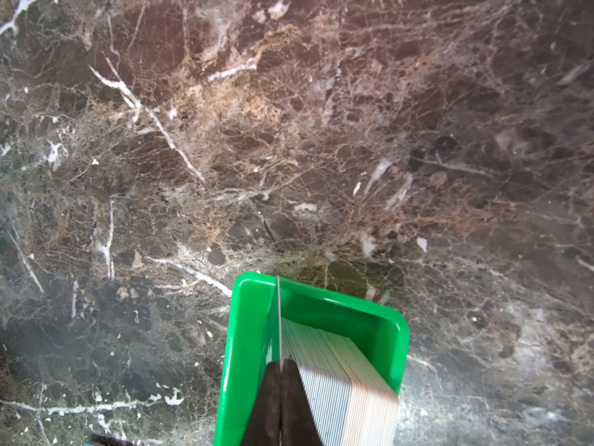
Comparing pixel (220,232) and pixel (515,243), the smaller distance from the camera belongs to pixel (515,243).
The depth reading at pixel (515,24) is 14 centimeters.
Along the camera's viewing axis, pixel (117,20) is 22 centimeters out.
